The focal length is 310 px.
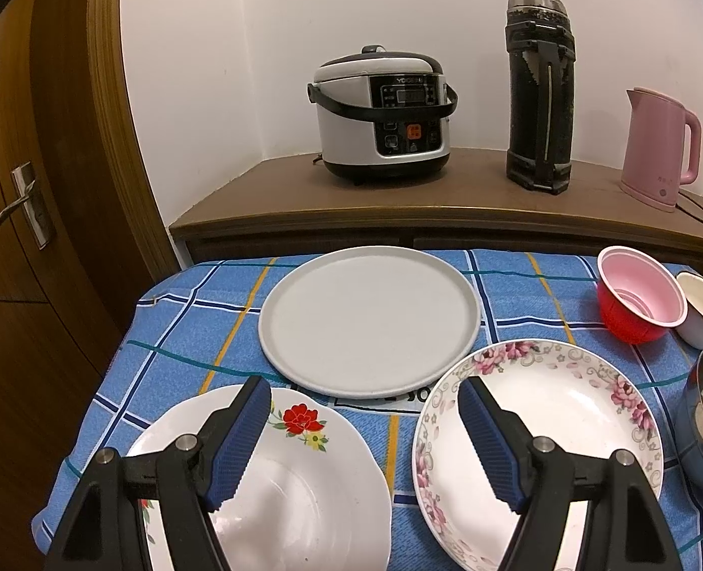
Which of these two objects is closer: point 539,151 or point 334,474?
point 334,474

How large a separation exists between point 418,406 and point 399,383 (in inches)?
0.90

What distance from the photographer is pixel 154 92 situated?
343 mm

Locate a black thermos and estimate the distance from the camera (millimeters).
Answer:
(541, 92), 303 millimeters

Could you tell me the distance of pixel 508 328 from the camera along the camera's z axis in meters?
0.248

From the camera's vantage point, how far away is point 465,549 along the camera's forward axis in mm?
105

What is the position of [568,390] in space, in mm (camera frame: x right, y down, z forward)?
(161, 76, 178)

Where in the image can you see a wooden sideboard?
(461, 208)

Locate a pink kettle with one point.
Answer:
(655,148)

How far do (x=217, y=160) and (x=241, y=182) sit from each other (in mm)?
73

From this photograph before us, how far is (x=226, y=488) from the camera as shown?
65 mm

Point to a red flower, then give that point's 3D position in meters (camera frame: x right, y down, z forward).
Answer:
(301,419), at (-0.032, 0.083, 0.178)

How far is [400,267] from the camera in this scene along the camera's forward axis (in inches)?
13.26

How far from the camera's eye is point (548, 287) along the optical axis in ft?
0.930

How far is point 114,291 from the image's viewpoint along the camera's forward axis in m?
0.438

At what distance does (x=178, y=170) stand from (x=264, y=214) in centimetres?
20.6

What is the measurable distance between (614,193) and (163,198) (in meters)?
0.795

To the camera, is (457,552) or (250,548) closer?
(457,552)

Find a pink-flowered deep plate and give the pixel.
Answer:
(560, 404)

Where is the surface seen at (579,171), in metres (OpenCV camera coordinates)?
(0.499, -0.260, 0.513)

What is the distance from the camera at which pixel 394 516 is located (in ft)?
0.459

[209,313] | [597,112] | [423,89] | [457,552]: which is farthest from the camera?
[597,112]

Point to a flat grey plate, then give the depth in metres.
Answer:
(370, 319), 0.277 metres
